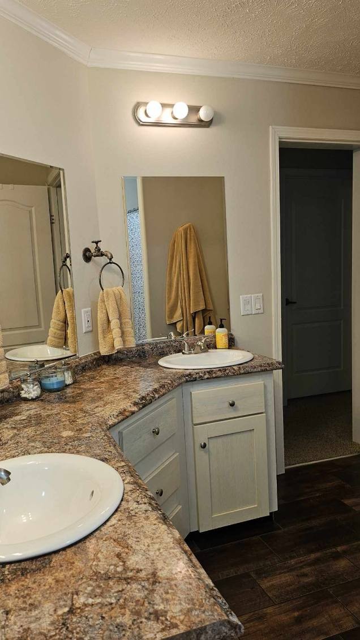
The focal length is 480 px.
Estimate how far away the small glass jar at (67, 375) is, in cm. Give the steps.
Edges: (63, 360), (70, 385)
Real size ≈ 11.6 cm
Size in the image = sqrt((70 - 63)^2 + (385 - 360)^2) = 26 px
Distance = focal length * real size / size in the image = 480 * 11.6 / 26 = 214.2 cm
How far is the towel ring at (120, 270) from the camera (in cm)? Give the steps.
Edges: (112, 259), (102, 291)
Real size ≈ 17.8 cm
Size in the image = sqrt((112 - 102)^2 + (291 - 259)^2) = 34 px
Distance = focal length * real size / size in the image = 480 * 17.8 / 34 = 251.3 cm
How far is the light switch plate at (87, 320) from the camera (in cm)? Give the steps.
Edges: (86, 308), (88, 332)
Real size ≈ 12.6 cm
Size in the image = sqrt((88 - 86)^2 + (332 - 308)^2) = 24 px
Distance = focal length * real size / size in the image = 480 * 12.6 / 24 = 252.0 cm
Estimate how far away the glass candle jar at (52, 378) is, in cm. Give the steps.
Edges: (39, 380), (65, 380)
Real size ≈ 10.9 cm
Size in the image = 65 - 39 = 26 px
Distance = focal length * real size / size in the image = 480 * 10.9 / 26 = 201.2 cm
